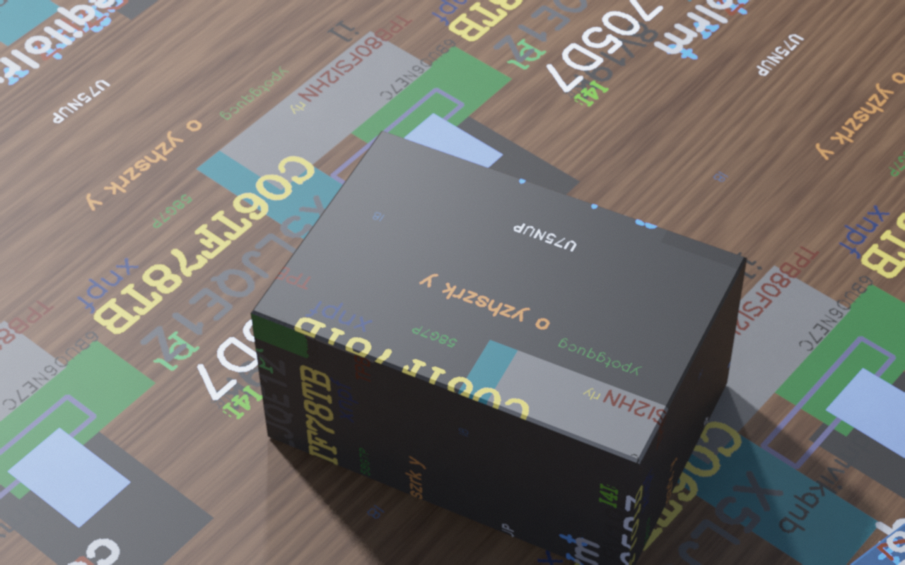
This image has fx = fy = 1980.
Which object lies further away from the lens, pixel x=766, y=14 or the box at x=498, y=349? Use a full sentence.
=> Between pixel x=766, y=14 and the box at x=498, y=349, the more distant from the lens is pixel x=766, y=14.
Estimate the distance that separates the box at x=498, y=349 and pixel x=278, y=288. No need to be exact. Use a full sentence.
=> Pixel x=278, y=288 lies at a distance from the box at x=498, y=349 of about 6 cm.
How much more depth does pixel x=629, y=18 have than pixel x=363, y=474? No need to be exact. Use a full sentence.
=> Pixel x=629, y=18 is farther from the camera than pixel x=363, y=474 by 13 cm.
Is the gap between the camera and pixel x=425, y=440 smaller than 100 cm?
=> Yes.
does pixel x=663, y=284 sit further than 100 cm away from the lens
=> No.
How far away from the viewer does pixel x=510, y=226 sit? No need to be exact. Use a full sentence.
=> The depth at pixel x=510, y=226 is 56 cm.
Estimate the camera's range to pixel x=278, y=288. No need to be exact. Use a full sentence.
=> The distance from the camera to pixel x=278, y=288 is 55 cm.
